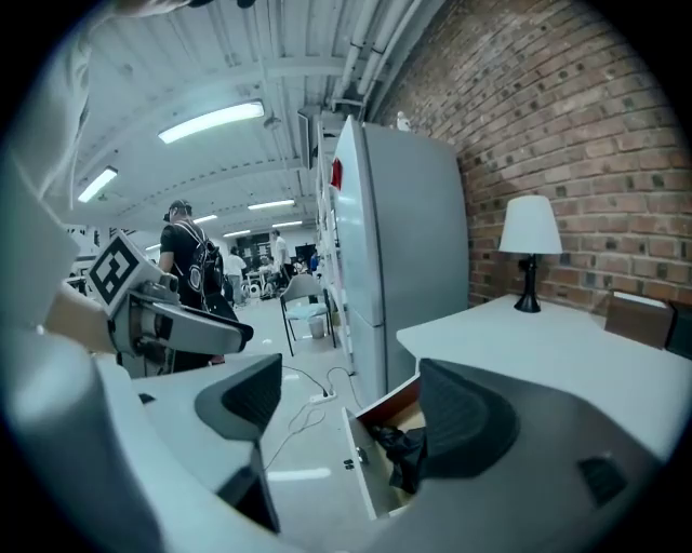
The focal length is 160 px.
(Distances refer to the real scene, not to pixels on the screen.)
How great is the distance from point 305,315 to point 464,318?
1.311 meters

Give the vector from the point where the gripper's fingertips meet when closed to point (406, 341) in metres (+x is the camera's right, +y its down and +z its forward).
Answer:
(0.155, 0.111, 0.278)

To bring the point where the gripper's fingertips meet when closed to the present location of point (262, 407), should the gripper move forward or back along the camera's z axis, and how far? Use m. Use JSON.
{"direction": "back", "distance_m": 0.046}

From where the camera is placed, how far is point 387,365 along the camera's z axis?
2.140 ft

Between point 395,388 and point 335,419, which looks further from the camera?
point 335,419

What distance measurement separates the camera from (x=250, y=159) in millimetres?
2241

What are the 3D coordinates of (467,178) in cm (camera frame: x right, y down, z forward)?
(62.3, -51.4, 65.8)

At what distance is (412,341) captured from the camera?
380 millimetres

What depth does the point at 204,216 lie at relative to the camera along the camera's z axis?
350.5 centimetres

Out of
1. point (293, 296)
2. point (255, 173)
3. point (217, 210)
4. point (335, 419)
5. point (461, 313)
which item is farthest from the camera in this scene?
point (217, 210)

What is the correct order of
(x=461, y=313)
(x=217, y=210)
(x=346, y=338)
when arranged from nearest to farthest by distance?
1. (x=461, y=313)
2. (x=346, y=338)
3. (x=217, y=210)

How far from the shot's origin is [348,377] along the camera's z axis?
118.6cm

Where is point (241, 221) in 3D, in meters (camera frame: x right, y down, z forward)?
(-2.746, -1.436, 3.663)

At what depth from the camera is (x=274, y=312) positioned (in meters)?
2.966

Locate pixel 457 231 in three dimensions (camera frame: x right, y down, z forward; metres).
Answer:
(0.514, -0.214, 0.663)

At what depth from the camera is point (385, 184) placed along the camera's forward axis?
0.550m

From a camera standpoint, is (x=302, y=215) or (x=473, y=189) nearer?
(x=473, y=189)

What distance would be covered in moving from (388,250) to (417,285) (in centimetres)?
19.8

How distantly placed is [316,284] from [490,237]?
1.628m

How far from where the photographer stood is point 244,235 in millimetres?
3743

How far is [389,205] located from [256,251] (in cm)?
417.5

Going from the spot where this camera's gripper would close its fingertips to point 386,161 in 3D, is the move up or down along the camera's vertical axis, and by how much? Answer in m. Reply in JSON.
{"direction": "up", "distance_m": 0.499}

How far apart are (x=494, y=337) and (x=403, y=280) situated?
36.4 cm

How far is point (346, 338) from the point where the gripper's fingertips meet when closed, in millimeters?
1145

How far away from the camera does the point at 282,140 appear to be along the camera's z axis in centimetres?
202.5

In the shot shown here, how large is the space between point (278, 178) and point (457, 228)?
12.384ft

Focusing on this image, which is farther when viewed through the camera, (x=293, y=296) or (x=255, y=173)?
(x=255, y=173)
